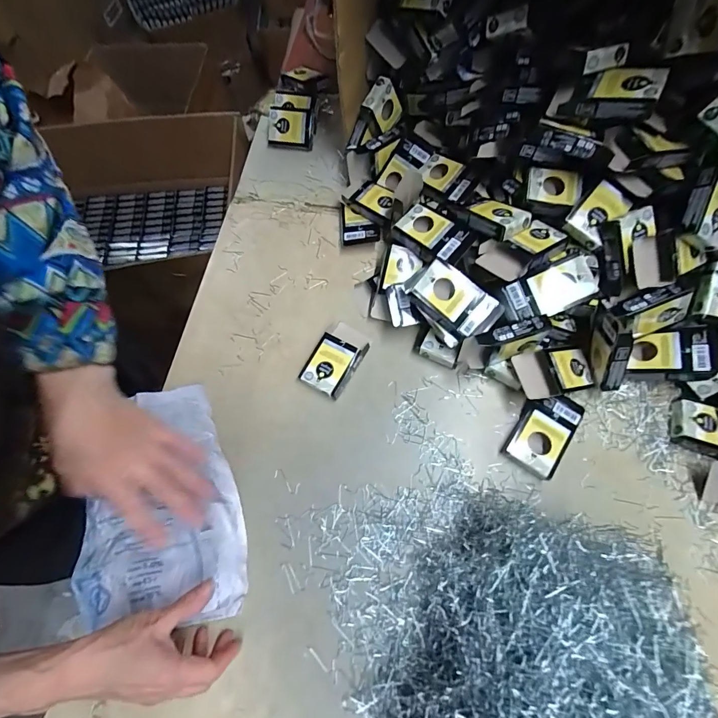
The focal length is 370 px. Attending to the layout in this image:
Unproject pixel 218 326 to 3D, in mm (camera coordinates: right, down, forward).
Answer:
(-203, -47, 537)

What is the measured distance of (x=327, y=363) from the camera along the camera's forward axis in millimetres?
477

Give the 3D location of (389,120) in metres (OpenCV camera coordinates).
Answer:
(0.043, -0.347, 0.544)

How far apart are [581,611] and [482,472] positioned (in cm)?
17.2

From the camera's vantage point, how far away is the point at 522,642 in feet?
0.953

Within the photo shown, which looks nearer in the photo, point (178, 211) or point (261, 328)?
point (261, 328)

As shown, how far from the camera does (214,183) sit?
88.3cm

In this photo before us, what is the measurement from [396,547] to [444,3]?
24.19 inches

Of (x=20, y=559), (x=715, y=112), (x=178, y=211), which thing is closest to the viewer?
(x=715, y=112)

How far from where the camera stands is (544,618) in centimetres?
28.9

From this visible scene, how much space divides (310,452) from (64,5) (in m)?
1.631

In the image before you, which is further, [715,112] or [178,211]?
[178,211]

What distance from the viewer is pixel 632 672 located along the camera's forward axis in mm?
253

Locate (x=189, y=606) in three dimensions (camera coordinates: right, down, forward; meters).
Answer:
(-0.155, 0.227, 0.341)

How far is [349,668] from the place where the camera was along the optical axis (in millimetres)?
381

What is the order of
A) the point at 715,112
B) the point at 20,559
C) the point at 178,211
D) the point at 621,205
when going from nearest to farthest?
the point at 715,112 → the point at 621,205 → the point at 20,559 → the point at 178,211

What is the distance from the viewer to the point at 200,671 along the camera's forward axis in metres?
0.332

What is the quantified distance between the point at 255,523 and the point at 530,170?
0.538 m

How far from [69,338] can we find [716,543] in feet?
2.180

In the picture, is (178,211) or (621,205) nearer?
(621,205)

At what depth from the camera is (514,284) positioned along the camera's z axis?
0.435 metres

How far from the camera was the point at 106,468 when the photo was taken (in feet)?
1.056

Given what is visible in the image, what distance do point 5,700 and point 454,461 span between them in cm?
42.8
